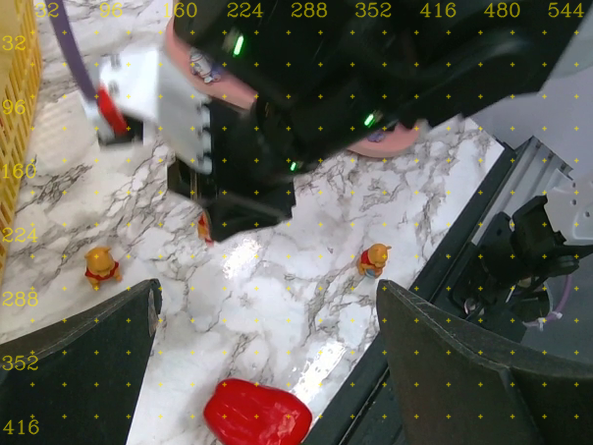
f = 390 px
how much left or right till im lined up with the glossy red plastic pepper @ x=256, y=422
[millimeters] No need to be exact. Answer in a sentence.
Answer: I'd say 16 mm to the left.
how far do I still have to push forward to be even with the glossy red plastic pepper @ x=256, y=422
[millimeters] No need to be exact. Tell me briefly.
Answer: 9 mm from the fingertips.
